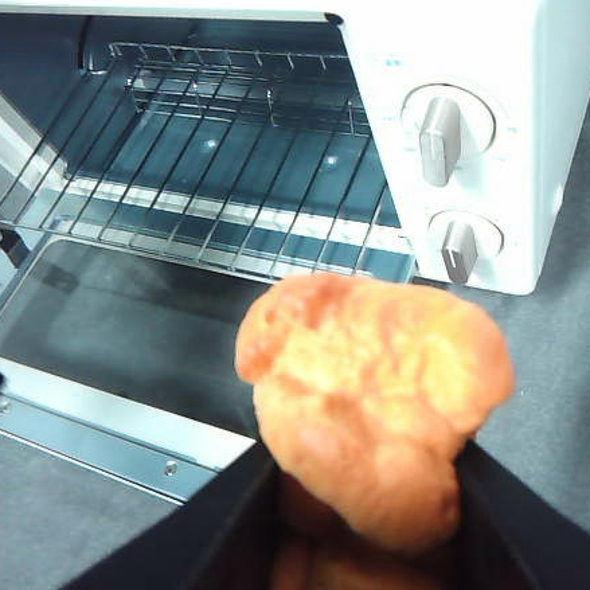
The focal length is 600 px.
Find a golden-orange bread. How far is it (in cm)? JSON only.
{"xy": [374, 374], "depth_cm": 9.9}
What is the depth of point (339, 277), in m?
0.11
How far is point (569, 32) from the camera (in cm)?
23.9
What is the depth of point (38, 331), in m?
0.43
